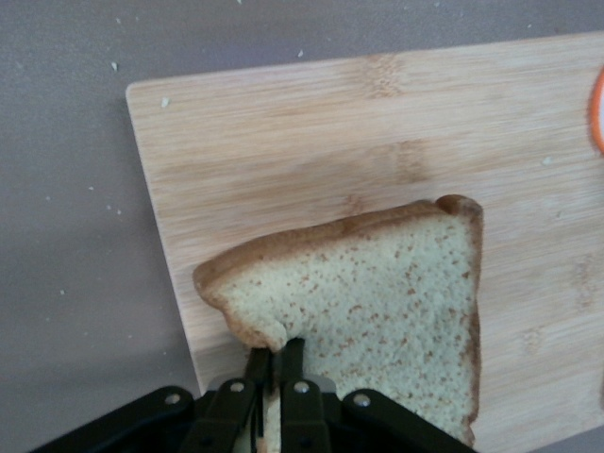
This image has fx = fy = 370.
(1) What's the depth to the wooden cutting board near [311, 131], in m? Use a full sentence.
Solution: Seen from the camera, the wooden cutting board near [311, 131] lies at a depth of 0.148 meters.
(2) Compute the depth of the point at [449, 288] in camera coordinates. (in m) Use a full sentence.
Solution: The camera is separated from the point at [449, 288] by 0.157 meters.
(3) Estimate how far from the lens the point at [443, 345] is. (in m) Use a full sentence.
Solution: The camera sees the point at [443, 345] at a depth of 0.163 meters.
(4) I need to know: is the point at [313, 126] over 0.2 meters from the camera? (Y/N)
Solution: N
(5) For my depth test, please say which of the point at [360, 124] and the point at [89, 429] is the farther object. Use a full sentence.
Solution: For the point at [360, 124] versus the point at [89, 429], the deeper object is the point at [360, 124].
